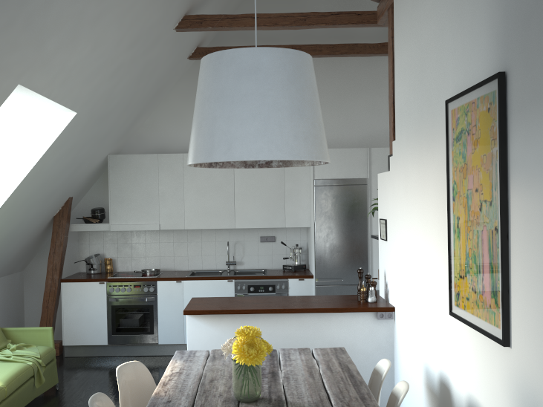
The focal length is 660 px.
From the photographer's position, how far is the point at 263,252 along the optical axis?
8297 mm

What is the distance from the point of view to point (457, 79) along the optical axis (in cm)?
355

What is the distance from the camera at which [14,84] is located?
169 inches

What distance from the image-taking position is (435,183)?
4.02 m

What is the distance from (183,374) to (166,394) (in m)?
0.40

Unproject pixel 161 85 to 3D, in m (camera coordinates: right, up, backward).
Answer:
(-1.29, 1.38, -7.70)

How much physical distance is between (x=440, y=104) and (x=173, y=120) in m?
4.94

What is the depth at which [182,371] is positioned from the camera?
3824mm

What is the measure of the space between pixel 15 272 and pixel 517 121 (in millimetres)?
6765

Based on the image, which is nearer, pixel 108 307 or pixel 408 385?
pixel 408 385

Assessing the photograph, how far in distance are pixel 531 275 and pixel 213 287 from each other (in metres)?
5.23

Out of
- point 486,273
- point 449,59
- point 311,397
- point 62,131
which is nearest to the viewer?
point 486,273

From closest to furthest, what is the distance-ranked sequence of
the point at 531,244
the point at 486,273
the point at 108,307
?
the point at 531,244 → the point at 486,273 → the point at 108,307

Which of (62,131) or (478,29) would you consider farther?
(62,131)

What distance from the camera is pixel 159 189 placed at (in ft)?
25.6

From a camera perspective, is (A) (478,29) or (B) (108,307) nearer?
(A) (478,29)

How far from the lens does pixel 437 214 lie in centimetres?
399

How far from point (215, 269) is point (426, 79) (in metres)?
4.71

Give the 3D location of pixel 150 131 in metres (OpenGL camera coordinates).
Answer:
(-1.52, 0.91, -8.26)

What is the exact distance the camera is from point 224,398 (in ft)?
10.8

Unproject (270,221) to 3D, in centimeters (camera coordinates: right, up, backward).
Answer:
(-1, -22, -783)

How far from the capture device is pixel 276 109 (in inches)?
115

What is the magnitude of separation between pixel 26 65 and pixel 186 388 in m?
2.34
